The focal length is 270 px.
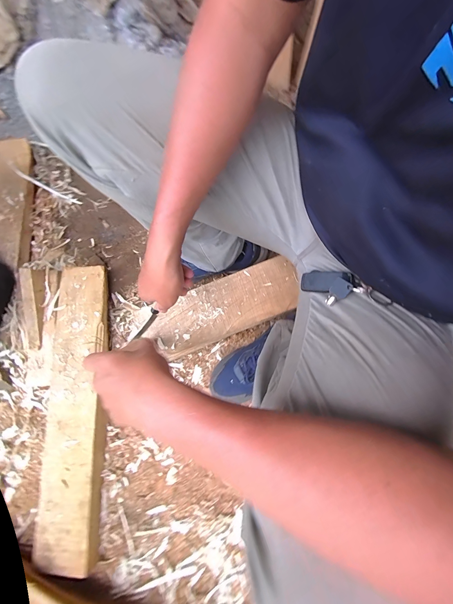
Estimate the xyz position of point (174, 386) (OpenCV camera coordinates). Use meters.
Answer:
(-0.046, 0.074, 0.242)

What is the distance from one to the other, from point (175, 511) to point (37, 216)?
0.790 metres

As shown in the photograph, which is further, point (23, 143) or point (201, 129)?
point (23, 143)

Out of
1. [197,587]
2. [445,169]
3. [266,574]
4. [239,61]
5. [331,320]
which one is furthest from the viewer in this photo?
[197,587]

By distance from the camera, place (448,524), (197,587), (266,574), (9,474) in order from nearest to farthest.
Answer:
1. (448,524)
2. (266,574)
3. (197,587)
4. (9,474)

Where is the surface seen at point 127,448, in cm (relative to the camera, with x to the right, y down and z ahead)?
(-22.0, 32.4, 61.8)

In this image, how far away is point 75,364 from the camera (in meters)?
0.622

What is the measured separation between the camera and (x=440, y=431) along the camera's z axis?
0.814 ft

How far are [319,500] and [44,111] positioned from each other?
44.2 centimetres

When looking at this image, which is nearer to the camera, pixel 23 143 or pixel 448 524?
pixel 448 524

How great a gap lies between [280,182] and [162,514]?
0.688m

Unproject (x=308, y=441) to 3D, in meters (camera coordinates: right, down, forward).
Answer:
(0.057, 0.096, 0.190)

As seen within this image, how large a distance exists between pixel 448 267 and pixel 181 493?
25.64 inches

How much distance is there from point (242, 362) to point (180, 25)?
0.894 metres

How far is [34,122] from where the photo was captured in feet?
1.035

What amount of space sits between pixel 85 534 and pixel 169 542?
0.170 metres

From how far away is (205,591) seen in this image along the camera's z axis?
1.806 feet

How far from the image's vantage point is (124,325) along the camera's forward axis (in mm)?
677

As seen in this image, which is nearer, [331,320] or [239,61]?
[239,61]

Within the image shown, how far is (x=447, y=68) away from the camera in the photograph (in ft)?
0.455

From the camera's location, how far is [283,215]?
0.392m

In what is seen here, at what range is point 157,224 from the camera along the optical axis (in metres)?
0.332

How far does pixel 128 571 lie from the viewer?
577 millimetres
